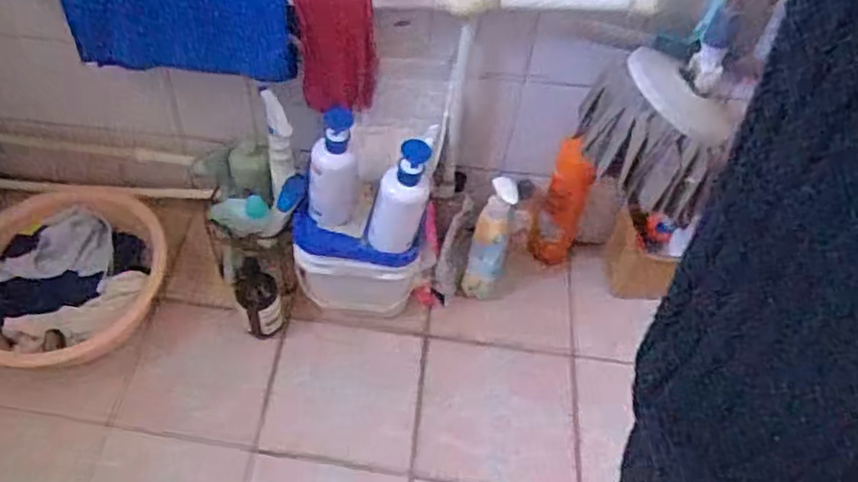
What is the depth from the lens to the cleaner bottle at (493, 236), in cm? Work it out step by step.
Edge pixels: (506, 176), (476, 299)
True size across the line of sight ≈ 21.3 cm
Apparent size = √((506 − 476)² + (299 − 176)²) = 127 px
Focal length ≈ 690 px
Distance = focal length × true size ÷ apparent size = 690 × 21.3 ÷ 127 = 115.7 cm
